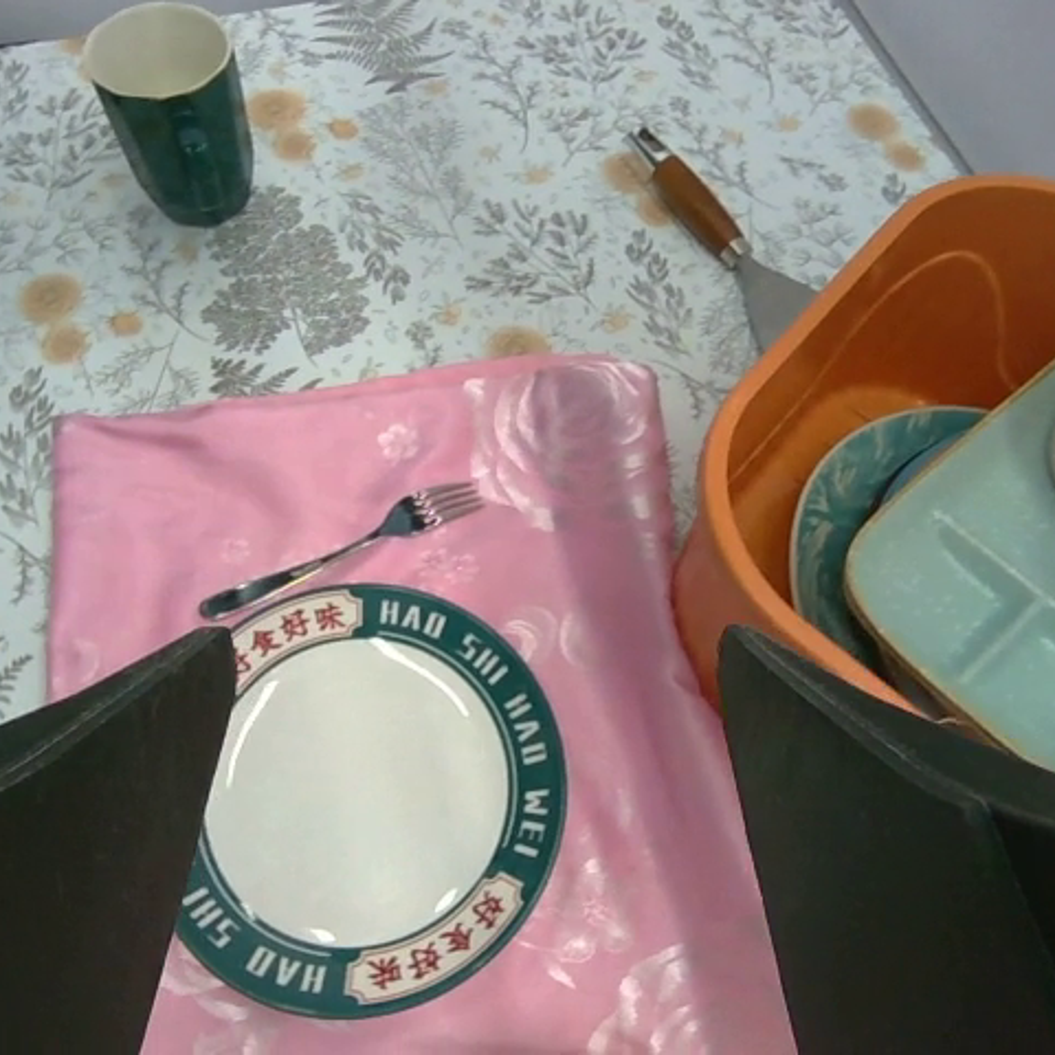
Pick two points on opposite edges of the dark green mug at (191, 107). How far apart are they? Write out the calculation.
True span ≈ 8.0 cm
Opposite edges: (118, 142), (240, 85)
Span in pixels = √((240 − 118)² + (142 − 85)²) = 135 px
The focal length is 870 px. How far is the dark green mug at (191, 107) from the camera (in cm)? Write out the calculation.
Distance = focal length × true span ÷ span in pixels = 870 × 8.0 ÷ 135 = 51.6 cm
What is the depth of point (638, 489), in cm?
45.5
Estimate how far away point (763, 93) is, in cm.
66.1
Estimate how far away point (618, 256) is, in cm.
58.3
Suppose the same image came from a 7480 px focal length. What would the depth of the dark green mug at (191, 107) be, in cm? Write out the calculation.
Distance = focal length × true span ÷ span in pixels = 7480 × 8.0 ÷ 135 = 443.3 cm
